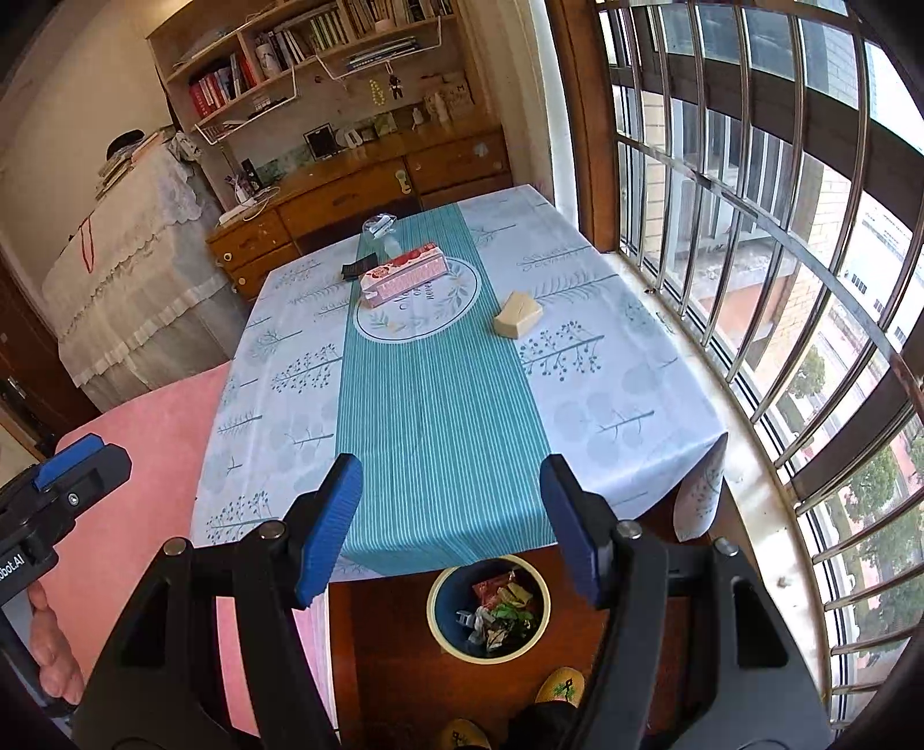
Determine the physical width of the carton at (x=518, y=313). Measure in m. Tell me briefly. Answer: Best guess: 0.044 m.
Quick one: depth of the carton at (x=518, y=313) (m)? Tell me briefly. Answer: Somewhere near 0.411 m.
